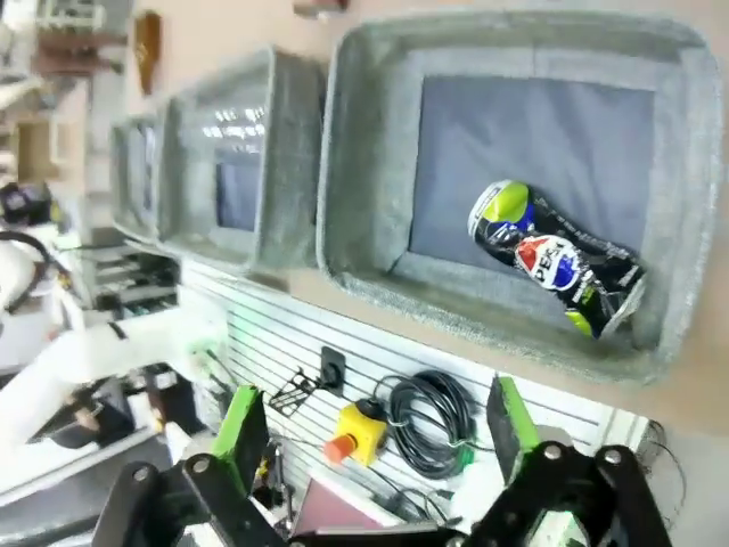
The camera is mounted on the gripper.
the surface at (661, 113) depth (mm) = 221
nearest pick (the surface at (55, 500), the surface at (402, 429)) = surface at (402, 429)
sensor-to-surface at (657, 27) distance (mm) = 163
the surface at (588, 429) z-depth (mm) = 426
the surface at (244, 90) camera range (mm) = 478
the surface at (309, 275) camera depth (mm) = 487
